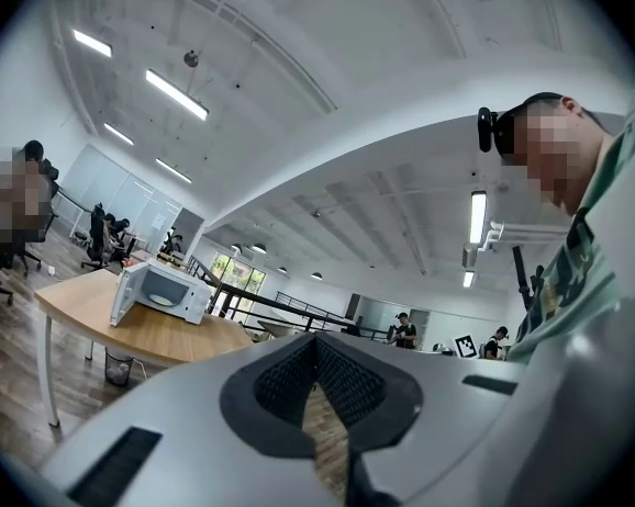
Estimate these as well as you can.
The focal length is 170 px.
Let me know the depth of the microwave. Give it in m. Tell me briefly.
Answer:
I'd say 0.87 m.
